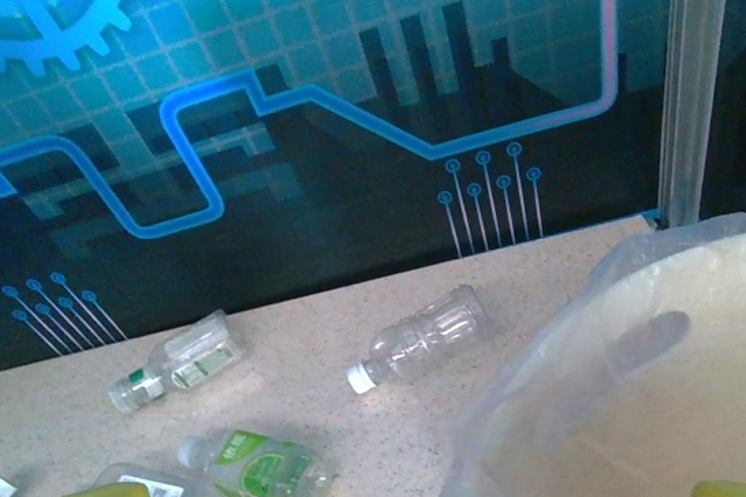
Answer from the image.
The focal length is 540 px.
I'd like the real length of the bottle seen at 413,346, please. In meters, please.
Roughly 0.159m at its longest.

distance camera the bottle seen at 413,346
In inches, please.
Close to 21.5in.

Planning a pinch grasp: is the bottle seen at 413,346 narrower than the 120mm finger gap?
yes

